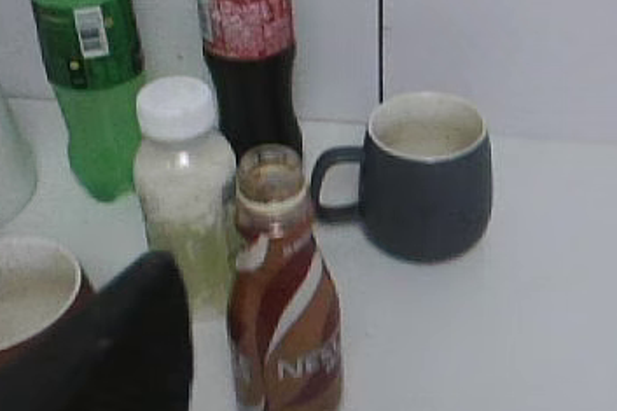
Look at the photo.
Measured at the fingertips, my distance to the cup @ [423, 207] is 0.40 metres.
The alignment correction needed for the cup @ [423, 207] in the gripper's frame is 0.01 metres right and 0.18 metres down.
